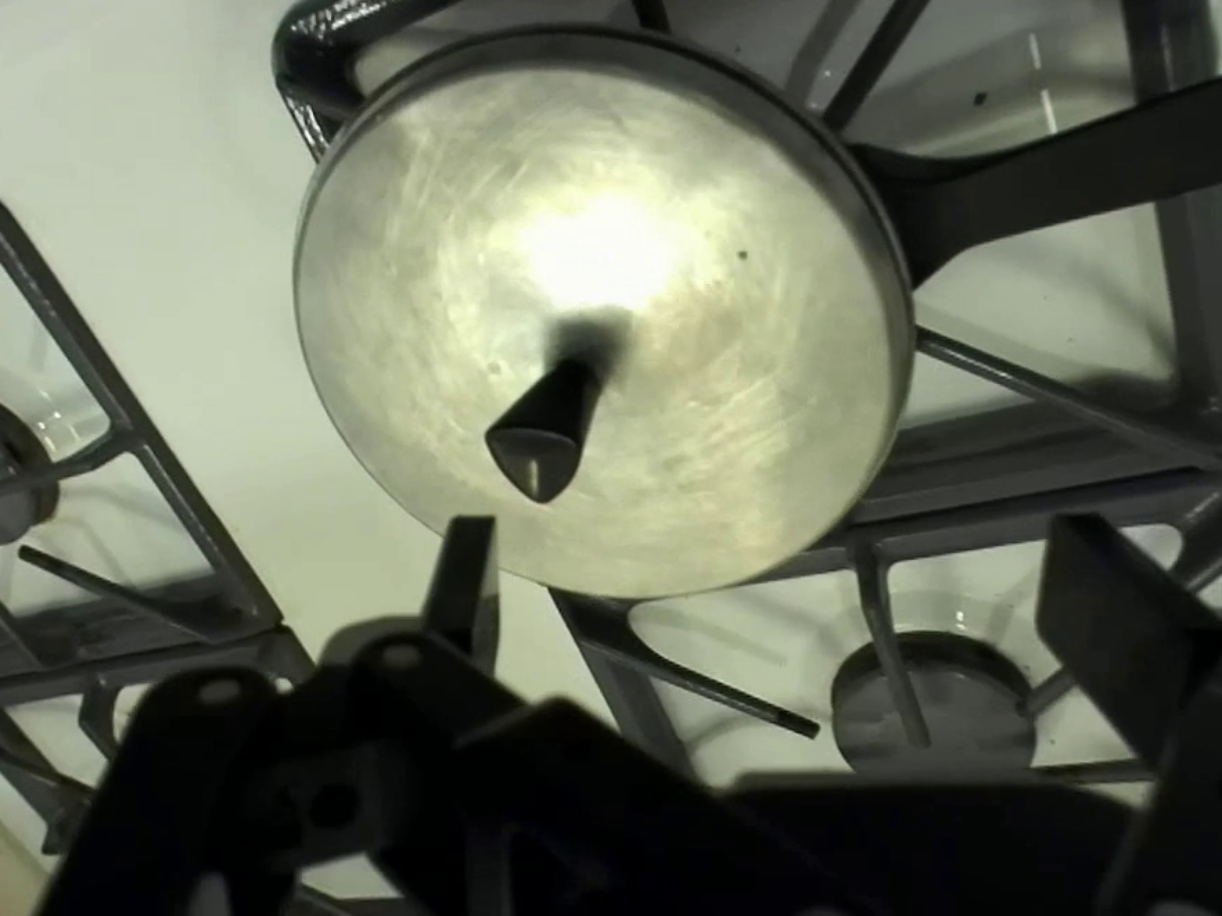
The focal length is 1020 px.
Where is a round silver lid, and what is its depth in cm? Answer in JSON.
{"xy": [588, 221], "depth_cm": 22.7}
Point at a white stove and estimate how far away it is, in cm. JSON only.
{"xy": [76, 89], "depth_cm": 36.5}
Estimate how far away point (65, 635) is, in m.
0.533
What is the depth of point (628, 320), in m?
0.238
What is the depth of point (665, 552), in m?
0.280
